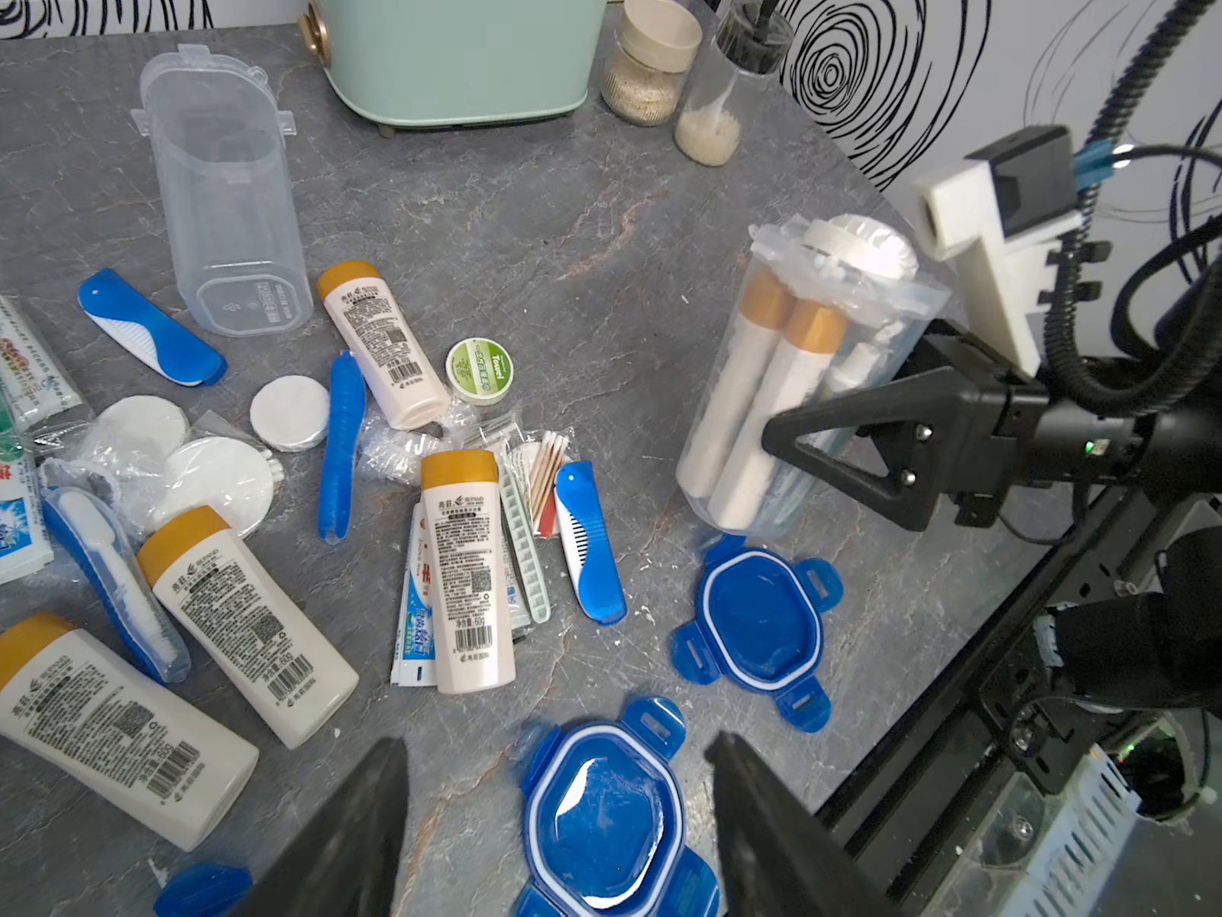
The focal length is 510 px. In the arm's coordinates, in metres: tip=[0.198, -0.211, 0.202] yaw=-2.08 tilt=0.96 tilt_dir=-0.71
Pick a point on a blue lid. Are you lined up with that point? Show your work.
Blue lid: pixel (757, 627)
Where the gripper would land if lowered straight down: (455, 744)
Offset right in the picture: about 0.185 m
Offset up in the picture: about 0.061 m
Picture right, in the arm's axes = (cos(yaw), sin(yaw)) = (cos(-2.08), sin(-2.08)) = (-0.487, -0.873)
Picture up, in the arm's axes = (-sin(yaw), cos(yaw)) = (0.873, -0.487)
Move = offset right * picture right + offset up * picture up = 0.185 * (-0.487, -0.873) + 0.061 * (0.873, -0.487) = (-0.037, -0.191) m
Goal = tip + move = (0.198, -0.211) + (-0.037, -0.191) = (0.161, -0.402) m
Distance to move = sqrt((-0.037)^2 + (-0.191)^2) = 0.195 m
Lined up (within 0.02 m)? 0.195 >= 0.02, so no
